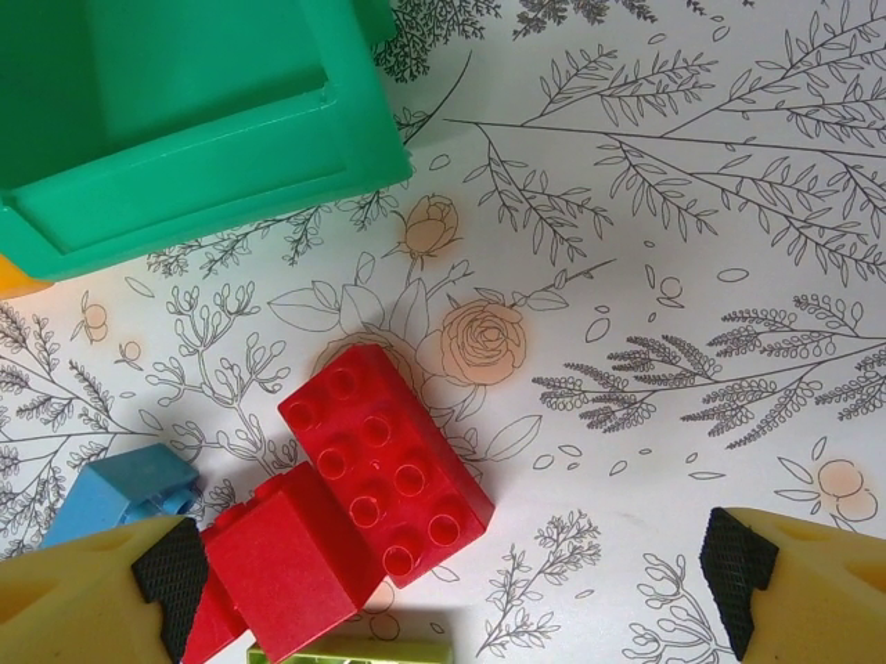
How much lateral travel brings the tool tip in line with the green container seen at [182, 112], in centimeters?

9.1 centimeters to the left

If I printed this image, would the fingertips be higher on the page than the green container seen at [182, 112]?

no

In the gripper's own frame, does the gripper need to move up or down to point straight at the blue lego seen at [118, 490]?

down

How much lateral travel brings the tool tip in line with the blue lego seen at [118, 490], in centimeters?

9.8 centimeters to the left

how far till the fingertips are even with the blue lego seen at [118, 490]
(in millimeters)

~54 millimeters

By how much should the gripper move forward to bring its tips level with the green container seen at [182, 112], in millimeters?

~130 millimeters

